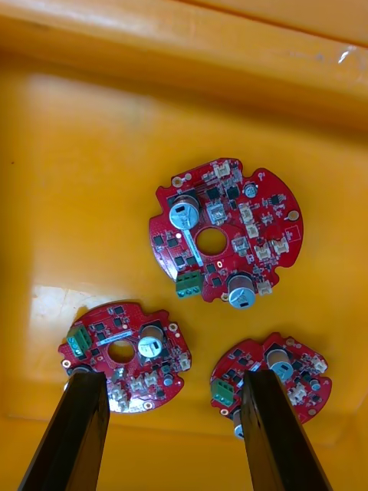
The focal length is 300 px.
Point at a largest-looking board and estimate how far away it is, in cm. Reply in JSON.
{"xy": [226, 235], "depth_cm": 18.1}
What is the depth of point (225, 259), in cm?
18.9
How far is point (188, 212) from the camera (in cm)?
16.0
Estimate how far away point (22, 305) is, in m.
0.207
